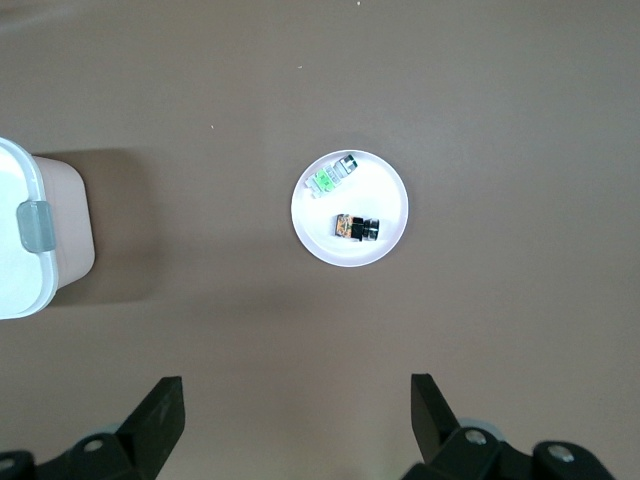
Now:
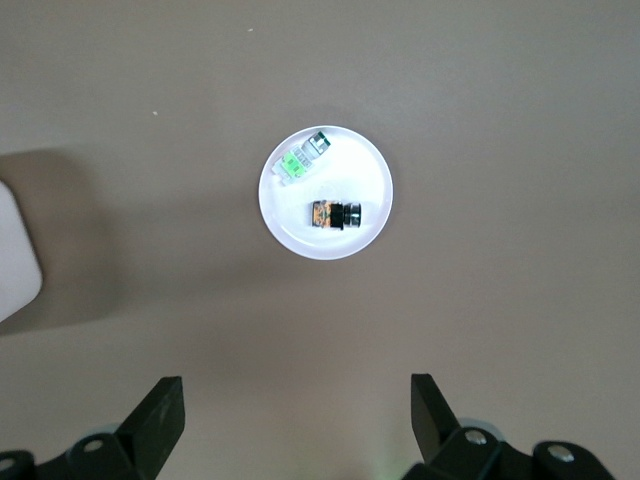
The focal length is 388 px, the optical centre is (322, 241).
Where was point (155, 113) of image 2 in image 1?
[212, 127]
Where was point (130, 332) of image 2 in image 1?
[162, 316]
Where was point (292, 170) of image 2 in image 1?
[323, 184]
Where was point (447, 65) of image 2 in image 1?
[463, 109]
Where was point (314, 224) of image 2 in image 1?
[337, 234]
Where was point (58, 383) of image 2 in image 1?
[92, 357]
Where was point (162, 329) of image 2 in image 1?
[191, 316]
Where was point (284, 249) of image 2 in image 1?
[309, 254]
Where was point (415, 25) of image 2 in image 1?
[438, 74]
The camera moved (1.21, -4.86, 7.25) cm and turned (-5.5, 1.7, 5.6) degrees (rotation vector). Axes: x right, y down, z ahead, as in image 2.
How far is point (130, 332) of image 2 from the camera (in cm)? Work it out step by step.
Match in image 1: (162, 316)
Lens distortion: small
Without the rotation = (162, 316) rotated by (5.5, -1.7, -5.6) degrees = (157, 294)
Shift in y = 294 − 332 = -38 px
Pixels from centre = 294 − 241 = 53 px
Depth = (focal length × move down − pixels from centre × move ahead) ÷ shift = (388 × (-4.86) − 53 × 7.25) ÷ (-38) = (-1885.68 − 384.25) ÷ (-38) = -2269.93 ÷ (-38) = 59.7 cm
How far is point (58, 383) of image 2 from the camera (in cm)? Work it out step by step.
Match in image 1: (92, 357)
Lens distortion: small
Without the rotation = (92, 357) rotated by (5.5, -1.7, -5.6) degrees = (93, 341)
Shift in y = 341 − 383 = -42 px
Pixels from centre = 341 − 241 = 100 px
Depth = (focal length × move down − pixels from centre × move ahead) ÷ shift = (388 × (-4.86) − 100 × 7.25) ÷ (-42) = (-1885.68 − 725) ÷ (-42) = -2610.68 ÷ (-42) = 62.2 cm
